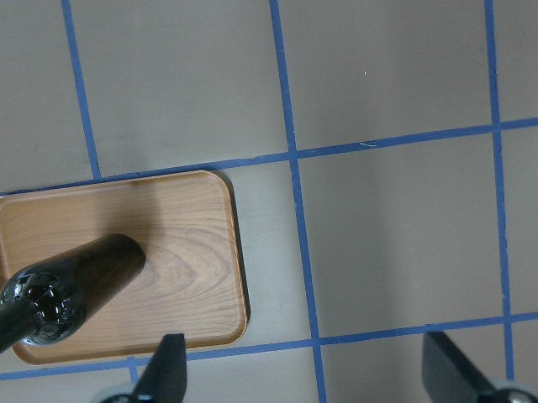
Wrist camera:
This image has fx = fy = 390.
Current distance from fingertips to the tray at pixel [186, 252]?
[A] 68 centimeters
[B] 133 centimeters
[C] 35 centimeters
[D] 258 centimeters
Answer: C
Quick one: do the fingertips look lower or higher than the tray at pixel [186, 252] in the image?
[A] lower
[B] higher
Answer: A
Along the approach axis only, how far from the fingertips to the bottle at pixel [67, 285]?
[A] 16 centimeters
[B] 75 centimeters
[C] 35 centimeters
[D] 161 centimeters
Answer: A
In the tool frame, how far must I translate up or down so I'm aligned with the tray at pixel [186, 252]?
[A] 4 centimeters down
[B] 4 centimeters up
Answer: A
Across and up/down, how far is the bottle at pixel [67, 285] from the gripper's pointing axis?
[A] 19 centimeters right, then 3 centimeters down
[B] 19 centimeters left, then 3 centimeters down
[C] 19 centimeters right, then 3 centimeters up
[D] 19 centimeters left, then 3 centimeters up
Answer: B
